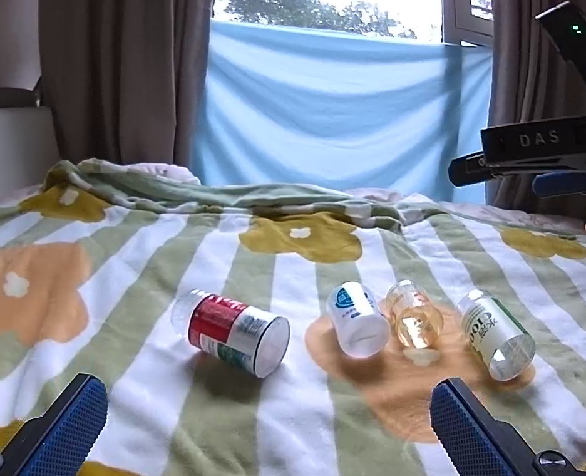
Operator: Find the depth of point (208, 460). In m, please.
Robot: 0.259 metres from the camera.
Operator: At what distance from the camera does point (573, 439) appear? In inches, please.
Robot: Looks like 10.1 inches.
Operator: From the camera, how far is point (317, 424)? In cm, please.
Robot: It's 30.8 centimetres away.
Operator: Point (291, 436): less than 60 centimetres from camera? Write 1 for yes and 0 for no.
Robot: 1
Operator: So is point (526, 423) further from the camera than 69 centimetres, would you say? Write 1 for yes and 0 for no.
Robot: 0
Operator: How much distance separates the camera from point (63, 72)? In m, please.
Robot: 1.049 metres from the camera.
